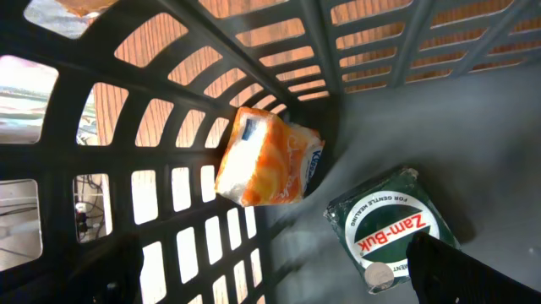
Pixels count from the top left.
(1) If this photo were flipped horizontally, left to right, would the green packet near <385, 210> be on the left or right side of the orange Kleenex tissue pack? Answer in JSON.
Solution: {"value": "left"}
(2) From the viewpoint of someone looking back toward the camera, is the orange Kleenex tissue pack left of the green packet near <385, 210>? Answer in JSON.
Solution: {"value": "no"}
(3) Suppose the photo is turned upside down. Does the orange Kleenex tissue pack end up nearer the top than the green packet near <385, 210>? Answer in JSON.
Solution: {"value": "no"}
